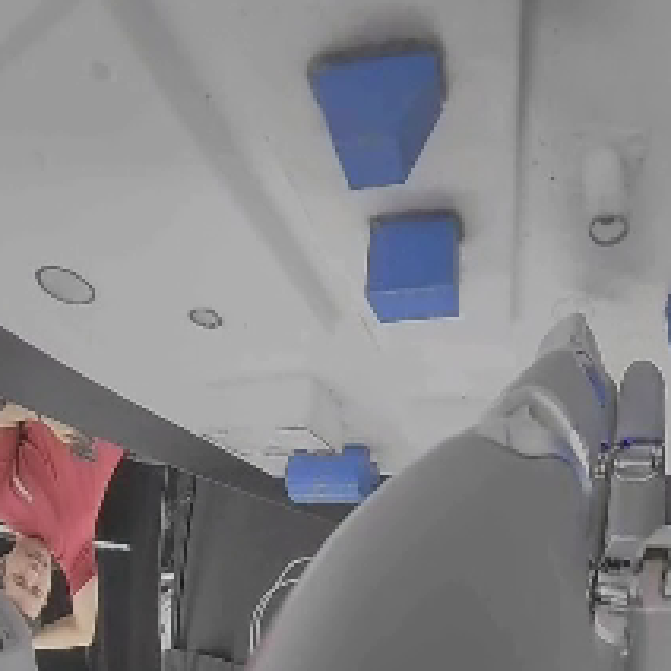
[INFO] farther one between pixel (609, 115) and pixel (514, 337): Pixel (514, 337).
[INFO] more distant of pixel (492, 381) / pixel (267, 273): Pixel (492, 381).
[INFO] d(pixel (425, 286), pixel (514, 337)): 69 mm.
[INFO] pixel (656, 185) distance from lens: 83 mm.
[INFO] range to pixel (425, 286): 98 mm.
